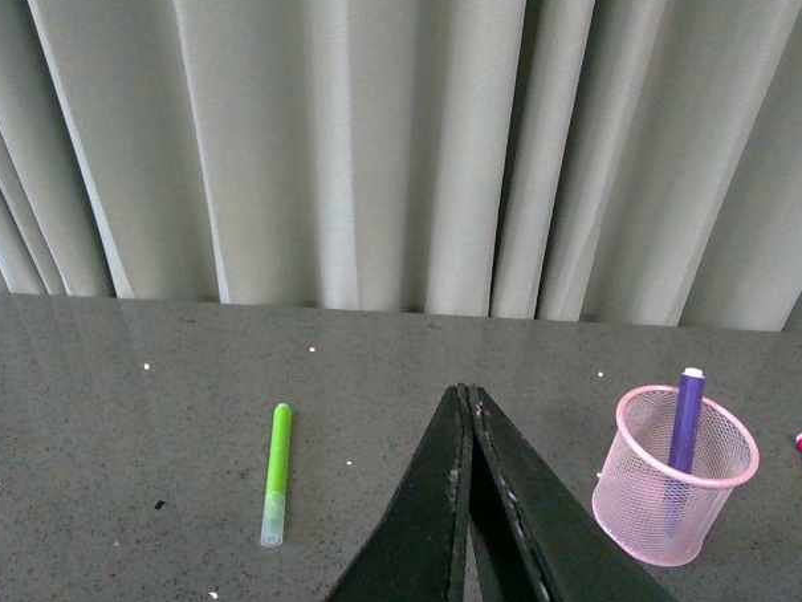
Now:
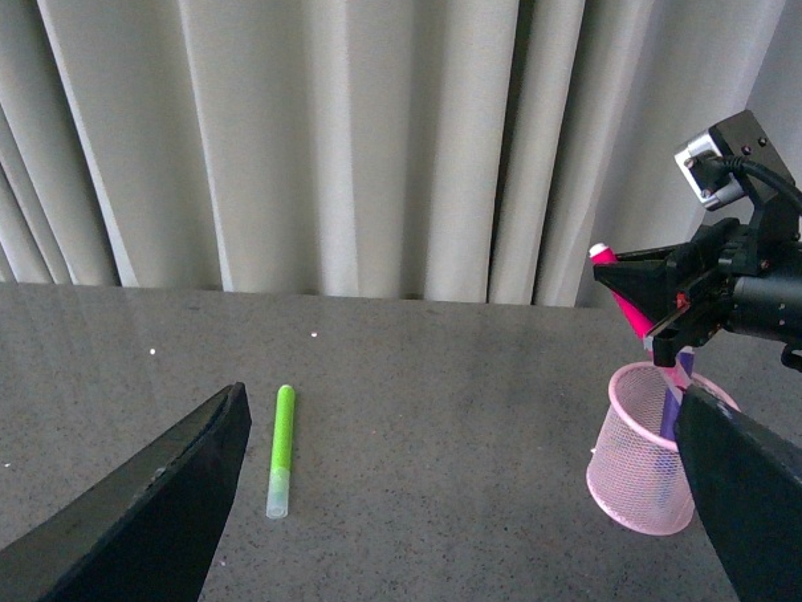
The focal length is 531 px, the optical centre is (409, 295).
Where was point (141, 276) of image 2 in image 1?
[136, 287]
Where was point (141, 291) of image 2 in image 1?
[136, 302]
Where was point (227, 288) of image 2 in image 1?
[224, 300]
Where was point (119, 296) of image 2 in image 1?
[114, 308]
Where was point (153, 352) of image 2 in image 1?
[147, 367]
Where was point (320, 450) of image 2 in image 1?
[317, 472]
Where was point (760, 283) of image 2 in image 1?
moved
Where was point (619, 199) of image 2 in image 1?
[625, 212]
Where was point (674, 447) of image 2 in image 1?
[684, 478]
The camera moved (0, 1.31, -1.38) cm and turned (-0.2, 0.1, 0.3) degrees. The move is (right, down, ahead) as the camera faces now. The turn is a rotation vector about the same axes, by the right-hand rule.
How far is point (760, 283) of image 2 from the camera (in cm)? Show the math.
In image 1: it moved, so can't triangulate
Estimated depth ≈ 26.8 cm
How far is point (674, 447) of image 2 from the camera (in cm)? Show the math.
In image 1: (684, 478)
Lens distortion: small
Without the rotation = (684, 478) rotated by (0.2, -0.1, -0.3) degrees = (683, 474)
Shift in y = 474 - 447 = 27 px
Pixels from centre = 474 - 295 = 179 px
Depth = (focal length × move down - pixels from centre × move ahead) / shift = (531 × 1.31 - 179 × (-1.38)) / 27 = (695.61 - (-247.02)) / 27 = 942.63 / 27 = 34.9 cm
